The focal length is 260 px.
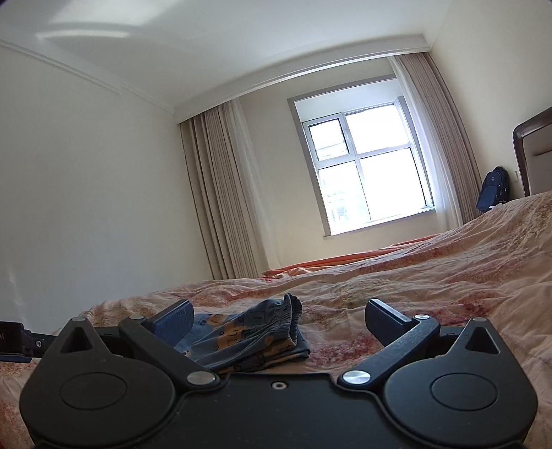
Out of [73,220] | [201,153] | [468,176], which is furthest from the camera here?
[201,153]

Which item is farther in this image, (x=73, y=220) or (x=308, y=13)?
(x=308, y=13)

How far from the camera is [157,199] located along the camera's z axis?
7.829 feet

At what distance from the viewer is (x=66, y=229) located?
52.17 inches

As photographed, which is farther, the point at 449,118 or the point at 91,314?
the point at 449,118

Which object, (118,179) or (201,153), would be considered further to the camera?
(201,153)

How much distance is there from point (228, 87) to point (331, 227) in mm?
2011

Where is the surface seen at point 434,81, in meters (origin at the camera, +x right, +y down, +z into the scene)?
(1.812, -1.680, 2.345)

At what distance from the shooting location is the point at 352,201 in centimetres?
340.3

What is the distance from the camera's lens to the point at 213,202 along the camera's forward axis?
9.790 feet

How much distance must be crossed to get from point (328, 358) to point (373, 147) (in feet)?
11.718

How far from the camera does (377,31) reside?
2.203m

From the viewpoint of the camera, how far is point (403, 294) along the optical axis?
394 mm

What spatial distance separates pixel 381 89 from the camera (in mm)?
2910

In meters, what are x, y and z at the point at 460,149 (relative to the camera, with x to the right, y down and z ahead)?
(1.997, -0.849, 2.299)

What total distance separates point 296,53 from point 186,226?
2262 mm

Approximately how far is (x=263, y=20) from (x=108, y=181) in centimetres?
193.6

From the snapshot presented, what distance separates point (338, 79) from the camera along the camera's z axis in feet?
9.188

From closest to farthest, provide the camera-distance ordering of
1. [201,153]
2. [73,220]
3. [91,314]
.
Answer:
1. [91,314]
2. [73,220]
3. [201,153]

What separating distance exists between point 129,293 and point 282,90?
2.721 m

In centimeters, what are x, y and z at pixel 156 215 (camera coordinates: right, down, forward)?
(-112.1, -9.7, 232.8)

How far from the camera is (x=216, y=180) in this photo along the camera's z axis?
2967 mm

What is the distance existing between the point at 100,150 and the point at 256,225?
5.735ft
